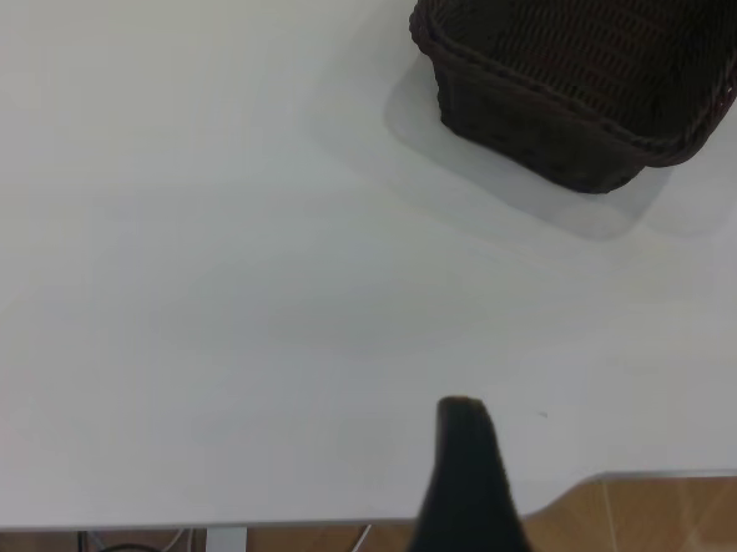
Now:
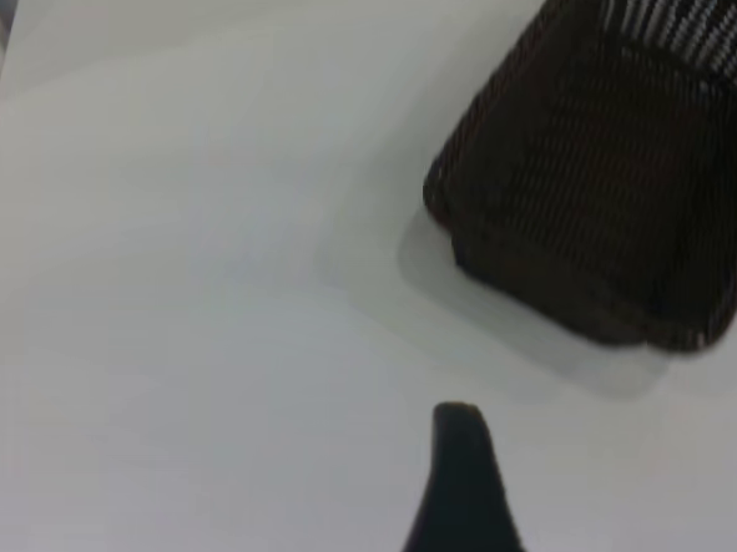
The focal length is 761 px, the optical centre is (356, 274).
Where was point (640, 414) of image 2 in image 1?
[620, 255]
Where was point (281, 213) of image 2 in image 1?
[268, 76]
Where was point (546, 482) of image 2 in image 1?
[528, 315]
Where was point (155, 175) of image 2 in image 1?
[143, 39]
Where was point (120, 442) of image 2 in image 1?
[108, 278]
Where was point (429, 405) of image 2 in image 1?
[414, 248]
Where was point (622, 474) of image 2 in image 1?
[603, 307]
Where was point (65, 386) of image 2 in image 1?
[53, 228]
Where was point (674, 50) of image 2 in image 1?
out of view
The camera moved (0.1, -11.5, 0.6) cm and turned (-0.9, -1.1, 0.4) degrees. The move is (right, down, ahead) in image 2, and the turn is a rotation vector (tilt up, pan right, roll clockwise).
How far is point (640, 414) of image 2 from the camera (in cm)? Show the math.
In image 1: (620, 255)
Lens distortion: small
Without the rotation = (620, 255) rotated by (0.9, 1.1, -0.4) degrees = (636, 241)
Shift in y = 241 - 414 = -173 px
Pixels from centre = 241 - 274 = -33 px
Depth = (focal length × move down - pixels from centre × move ahead) / shift = (761 × (-11.5) - (-33) × 0.6) / (-173) = (-8751.5 - (-19.8)) / (-173) = -8731.7 / (-173) = 50.5 cm
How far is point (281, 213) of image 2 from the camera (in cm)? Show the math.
In image 1: (268, 76)
Lens distortion: small
Without the rotation = (268, 76) rotated by (0.9, 1.1, -0.4) degrees = (281, 64)
Shift in y = 64 - 213 = -149 px
Pixels from centre = 64 - 274 = -210 px
Depth = (focal length × move down - pixels from centre × move ahead) / shift = (761 × (-11.5) - (-210) × 0.6) / (-149) = (-8751.5 - (-126)) / (-149) = -8625.5 / (-149) = 57.9 cm
